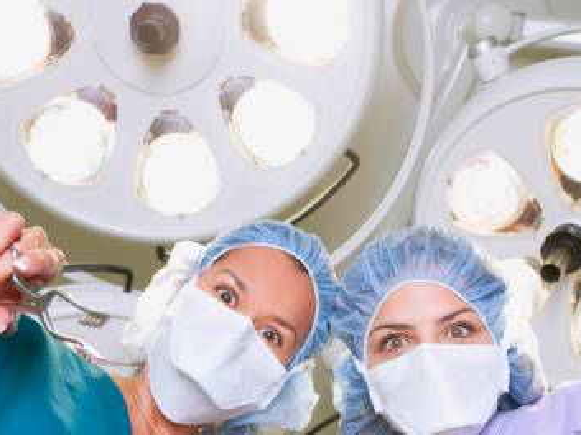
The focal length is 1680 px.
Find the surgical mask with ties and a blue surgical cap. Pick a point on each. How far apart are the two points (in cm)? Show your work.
Surgical mask with ties: pixel (440, 394), depth ~ 168.7 cm
Blue surgical cap: pixel (366, 300), depth ~ 176.0 cm
Difference in the image plane ~ 12.3 cm
Depth difference = 176.0 - 168.7 = 7.3 cm
Straight-line distance = sqrt(difference in the image plane**2 + depth difference**2) = sqrt(12.3**2 + 7.3**2) = 14.3 cm
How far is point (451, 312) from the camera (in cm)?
173.4
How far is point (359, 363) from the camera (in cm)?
176.0
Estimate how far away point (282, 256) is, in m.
1.794
